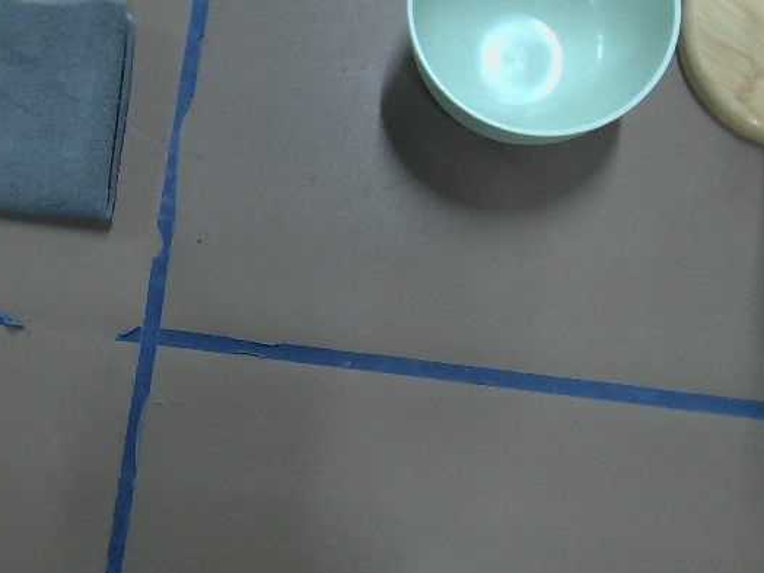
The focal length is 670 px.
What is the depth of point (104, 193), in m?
0.376
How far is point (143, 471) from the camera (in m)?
0.380
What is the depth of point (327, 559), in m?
0.374
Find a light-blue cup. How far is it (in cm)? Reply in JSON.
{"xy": [525, 72], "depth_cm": 38.5}
